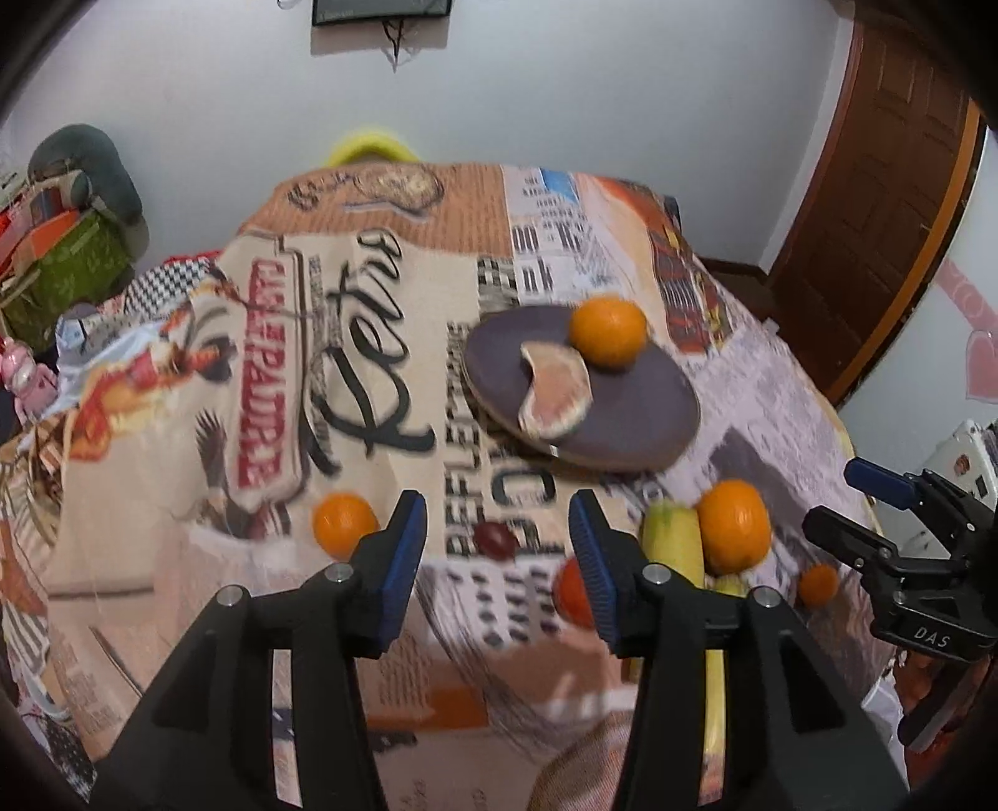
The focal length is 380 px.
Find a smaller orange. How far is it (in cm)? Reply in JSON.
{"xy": [341, 519], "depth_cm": 18.3}
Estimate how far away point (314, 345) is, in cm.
28.4
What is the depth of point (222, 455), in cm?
20.3
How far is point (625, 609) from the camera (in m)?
0.066
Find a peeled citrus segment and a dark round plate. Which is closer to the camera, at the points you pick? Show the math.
Peeled citrus segment: at (559, 398), depth ≈ 24.6 cm
Dark round plate: at (642, 418), depth ≈ 28.2 cm
Compare the depths: 24.6 < 28.2
Closer: peeled citrus segment
